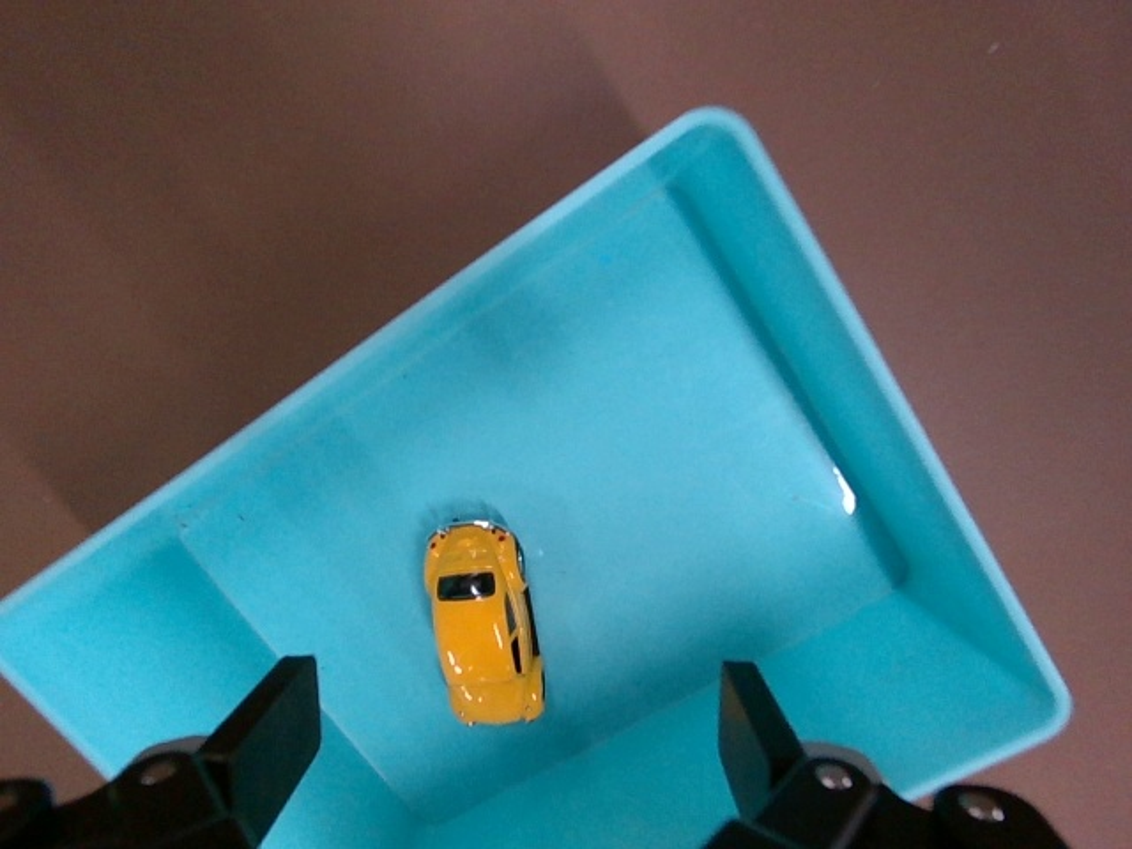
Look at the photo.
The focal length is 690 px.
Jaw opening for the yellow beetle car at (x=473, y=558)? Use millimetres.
45
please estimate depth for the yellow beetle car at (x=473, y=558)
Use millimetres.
312
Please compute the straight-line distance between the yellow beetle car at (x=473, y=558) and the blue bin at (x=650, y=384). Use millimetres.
113
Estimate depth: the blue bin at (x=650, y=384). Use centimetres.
31.0
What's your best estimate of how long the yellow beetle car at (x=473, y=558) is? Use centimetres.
9.9
